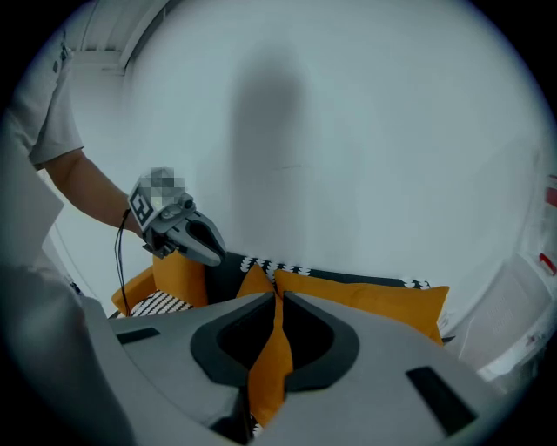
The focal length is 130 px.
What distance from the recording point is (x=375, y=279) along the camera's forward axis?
0.38 meters

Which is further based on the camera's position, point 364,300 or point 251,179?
point 251,179

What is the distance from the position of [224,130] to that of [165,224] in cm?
44.0

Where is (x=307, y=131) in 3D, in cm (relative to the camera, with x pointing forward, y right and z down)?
(32.5, 8.7, -26.9)

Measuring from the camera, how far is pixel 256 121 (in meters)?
0.36

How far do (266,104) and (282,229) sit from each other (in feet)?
1.42

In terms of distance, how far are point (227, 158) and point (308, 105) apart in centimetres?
34.0

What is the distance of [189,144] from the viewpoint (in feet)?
1.68

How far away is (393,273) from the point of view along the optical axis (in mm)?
367

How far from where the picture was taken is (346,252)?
1.373ft

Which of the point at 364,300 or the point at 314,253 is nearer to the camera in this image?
the point at 364,300

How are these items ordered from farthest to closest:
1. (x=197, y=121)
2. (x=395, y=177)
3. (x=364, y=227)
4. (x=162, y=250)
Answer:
(x=197, y=121) > (x=364, y=227) > (x=395, y=177) > (x=162, y=250)

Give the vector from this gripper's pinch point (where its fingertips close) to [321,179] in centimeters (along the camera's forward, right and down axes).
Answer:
(25.9, 13.8, -19.1)

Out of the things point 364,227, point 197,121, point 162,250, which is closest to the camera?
point 162,250

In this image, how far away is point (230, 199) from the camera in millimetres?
541

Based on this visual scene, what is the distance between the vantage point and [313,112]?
29.5cm

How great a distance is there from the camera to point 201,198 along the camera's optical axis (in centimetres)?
62.1

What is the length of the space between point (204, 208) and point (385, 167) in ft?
2.52

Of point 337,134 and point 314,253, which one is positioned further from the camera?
point 314,253

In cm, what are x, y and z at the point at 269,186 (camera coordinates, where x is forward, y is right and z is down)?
(44.4, -2.7, -13.5)

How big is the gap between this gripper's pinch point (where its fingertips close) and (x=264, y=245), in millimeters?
455

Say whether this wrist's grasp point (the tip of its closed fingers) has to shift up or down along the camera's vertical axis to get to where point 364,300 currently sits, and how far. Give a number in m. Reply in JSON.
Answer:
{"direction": "down", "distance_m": 0.148}

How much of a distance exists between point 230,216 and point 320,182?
1.354 ft

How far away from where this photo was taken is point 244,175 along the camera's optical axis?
46.7 cm

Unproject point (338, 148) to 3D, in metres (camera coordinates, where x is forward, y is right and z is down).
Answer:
(0.312, 0.170, -0.213)

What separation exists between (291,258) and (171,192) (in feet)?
1.49

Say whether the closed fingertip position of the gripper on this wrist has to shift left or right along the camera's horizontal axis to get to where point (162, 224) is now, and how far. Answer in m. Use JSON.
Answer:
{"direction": "left", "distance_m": 0.172}
